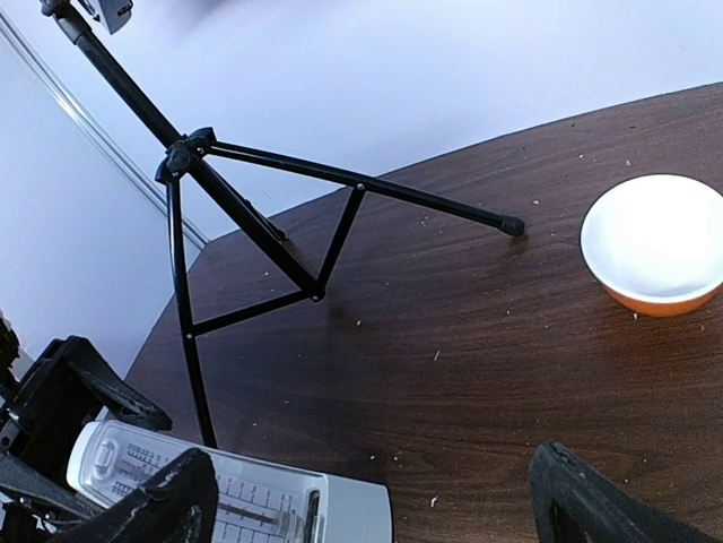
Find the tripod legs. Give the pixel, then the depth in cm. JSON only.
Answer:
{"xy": [261, 239], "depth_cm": 38.3}

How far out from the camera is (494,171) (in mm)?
446

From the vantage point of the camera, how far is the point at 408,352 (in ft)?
1.105

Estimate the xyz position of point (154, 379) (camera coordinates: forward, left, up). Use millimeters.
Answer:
(588, 375, -195)

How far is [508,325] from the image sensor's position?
29.6 centimetres

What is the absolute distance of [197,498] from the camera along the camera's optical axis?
0.079 metres

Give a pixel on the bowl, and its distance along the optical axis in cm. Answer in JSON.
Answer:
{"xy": [655, 242], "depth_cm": 23.4}

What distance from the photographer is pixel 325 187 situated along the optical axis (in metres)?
0.669

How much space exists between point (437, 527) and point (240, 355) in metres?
0.348

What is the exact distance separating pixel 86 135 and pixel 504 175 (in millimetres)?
906

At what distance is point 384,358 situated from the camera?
1.140ft

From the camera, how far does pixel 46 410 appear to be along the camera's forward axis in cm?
16.0

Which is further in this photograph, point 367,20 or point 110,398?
point 367,20

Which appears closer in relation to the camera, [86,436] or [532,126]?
[86,436]

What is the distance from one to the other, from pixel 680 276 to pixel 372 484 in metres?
0.270

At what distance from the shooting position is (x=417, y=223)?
1.508ft

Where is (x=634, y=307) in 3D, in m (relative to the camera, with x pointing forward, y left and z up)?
(0.202, -0.170, -0.024)

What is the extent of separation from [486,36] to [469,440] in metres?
0.443

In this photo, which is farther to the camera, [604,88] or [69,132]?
[69,132]
